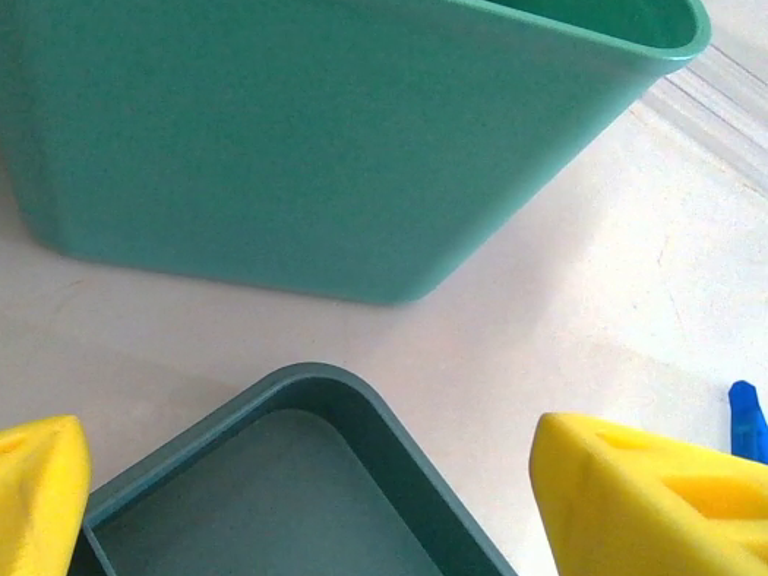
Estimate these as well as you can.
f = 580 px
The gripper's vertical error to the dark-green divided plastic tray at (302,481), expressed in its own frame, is 6 centimetres down.
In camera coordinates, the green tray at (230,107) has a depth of 12 centimetres.
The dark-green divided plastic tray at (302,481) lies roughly 8 centimetres from the fingertips.
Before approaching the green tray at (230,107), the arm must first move 2 centimetres to the left and 4 centimetres up.
